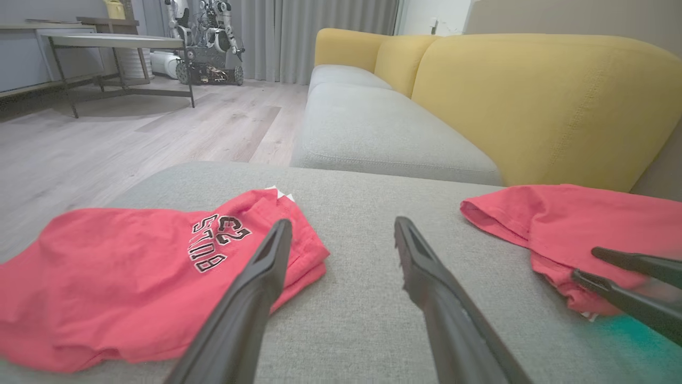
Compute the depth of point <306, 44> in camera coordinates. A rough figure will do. It's 3.21 m away.
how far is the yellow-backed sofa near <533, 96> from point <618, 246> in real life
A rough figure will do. Somewhere around 0.57 m.
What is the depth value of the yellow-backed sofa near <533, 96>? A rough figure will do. Around 0.65 m.
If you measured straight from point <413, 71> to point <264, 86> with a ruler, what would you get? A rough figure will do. 2.05 m or so.
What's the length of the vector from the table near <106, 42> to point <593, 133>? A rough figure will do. About 2.24 m, straight-line.
